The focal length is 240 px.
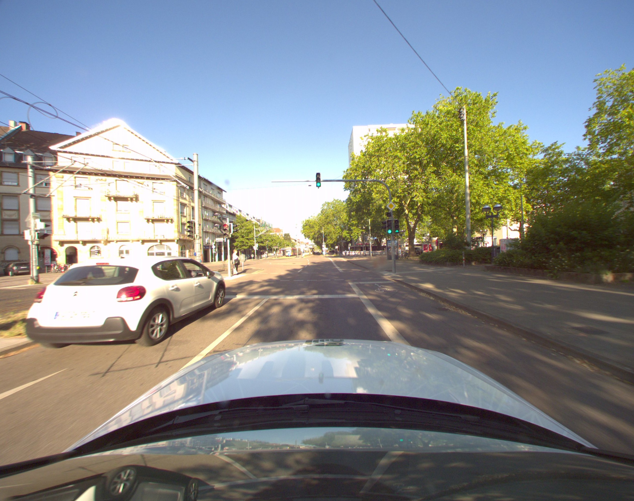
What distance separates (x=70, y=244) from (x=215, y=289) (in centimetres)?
4764

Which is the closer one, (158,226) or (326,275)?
(326,275)

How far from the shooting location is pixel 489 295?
22.0ft

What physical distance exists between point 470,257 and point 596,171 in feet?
99.4

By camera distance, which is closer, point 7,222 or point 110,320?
point 110,320

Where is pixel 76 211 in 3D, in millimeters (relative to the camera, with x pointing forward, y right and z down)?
(37541, -38796, -5912)

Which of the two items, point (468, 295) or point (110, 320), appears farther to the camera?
point (468, 295)

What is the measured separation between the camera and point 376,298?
7566 millimetres

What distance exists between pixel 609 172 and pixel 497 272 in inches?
1487

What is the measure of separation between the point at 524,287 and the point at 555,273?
2242mm

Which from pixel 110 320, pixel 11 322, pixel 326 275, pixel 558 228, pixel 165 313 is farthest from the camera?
pixel 326 275

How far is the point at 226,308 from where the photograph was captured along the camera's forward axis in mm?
6567

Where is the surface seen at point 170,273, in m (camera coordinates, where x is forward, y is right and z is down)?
(5.07, -3.22, 0.51)

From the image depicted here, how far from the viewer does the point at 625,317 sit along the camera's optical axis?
14.2 ft

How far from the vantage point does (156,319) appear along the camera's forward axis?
3970 mm

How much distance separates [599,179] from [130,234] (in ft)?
227

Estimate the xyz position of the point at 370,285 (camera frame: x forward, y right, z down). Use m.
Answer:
(10.17, 2.09, 1.55)

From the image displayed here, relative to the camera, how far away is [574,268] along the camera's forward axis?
812 cm

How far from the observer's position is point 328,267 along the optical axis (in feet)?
74.8

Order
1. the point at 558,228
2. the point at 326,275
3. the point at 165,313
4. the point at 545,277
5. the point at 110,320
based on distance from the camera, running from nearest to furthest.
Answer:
the point at 110,320, the point at 165,313, the point at 558,228, the point at 545,277, the point at 326,275

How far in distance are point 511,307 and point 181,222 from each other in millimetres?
50198

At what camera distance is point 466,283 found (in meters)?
8.84

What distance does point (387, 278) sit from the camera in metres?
12.2
